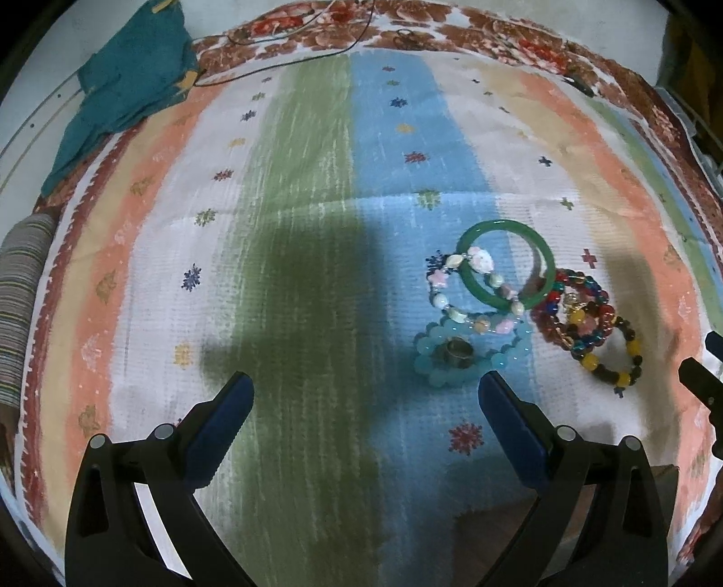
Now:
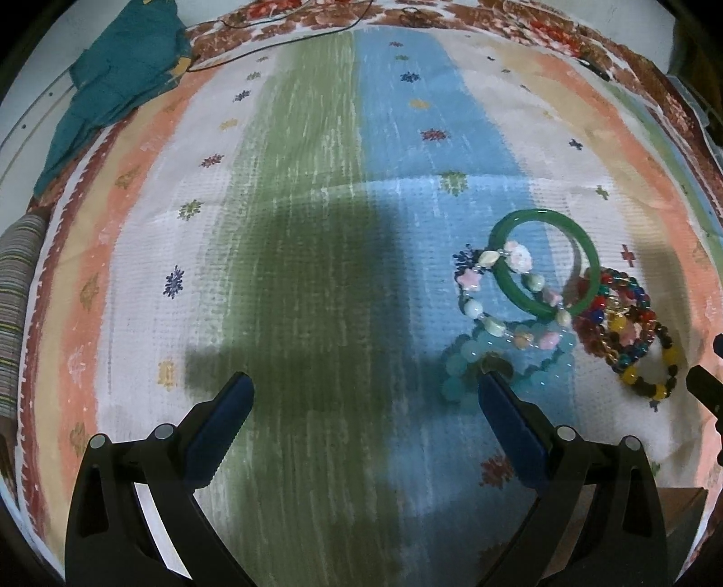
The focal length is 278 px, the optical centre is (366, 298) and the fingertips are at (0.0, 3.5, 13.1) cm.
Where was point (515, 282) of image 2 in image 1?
[477, 280]
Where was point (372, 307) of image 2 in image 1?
[358, 299]
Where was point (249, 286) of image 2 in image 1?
[258, 282]
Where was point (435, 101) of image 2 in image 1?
[419, 125]
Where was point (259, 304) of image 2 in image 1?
[265, 296]
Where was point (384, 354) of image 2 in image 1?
[366, 336]
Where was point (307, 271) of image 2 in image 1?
[306, 270]
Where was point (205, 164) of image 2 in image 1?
[217, 177]
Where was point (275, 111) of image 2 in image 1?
[278, 133]
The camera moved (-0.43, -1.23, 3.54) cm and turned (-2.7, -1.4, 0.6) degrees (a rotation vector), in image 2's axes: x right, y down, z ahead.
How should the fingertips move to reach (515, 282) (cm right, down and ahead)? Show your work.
In image 1: (477, 280)
Lens distortion: too large to triangulate
Depth ≈ 14.4 cm
Right of the camera ≈ 8.6 cm
Down from the camera ≈ -0.9 cm
From the fingertips = (right, down, depth) - fingertips = (8.6, -0.9, 14.4) - (0.0, 3.5, 13.1) = (8.6, -4.4, 1.3) cm
Between the fingers? no
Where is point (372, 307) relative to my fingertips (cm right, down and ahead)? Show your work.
In image 1: (358, 299)
Lens distortion: small
Without the rotation = (358, 299) rotated by (2.7, 1.4, -0.6) degrees = (365, 286)
Parallax in y = 286 - 307 = -21 px
Pixels from centre = 286 - 298 = -12 px
Depth = (focal length * move down - pixels from centre * move ahead) / parallax = (278 * (-1.23) - (-12) * 3.54) / (-21) = (-341.94 - (-42.48)) / (-21) = -299.46 / (-21) = 14.3 cm
Right of the camera = (x - centre x) * depth / focal length = (372 - 366) * 14.3 / 278 = 0.3 cm
Down from the camera = (y - centre y) * depth / focal length = (307 - 298) * 14.3 / 278 = 0.5 cm
From the fingertips = (right, down, depth) - fingertips = (0.3, 0.5, 14.3) - (0.0, 3.5, 13.1) = (0.3, -3.0, 1.2) cm
Between the fingers? no
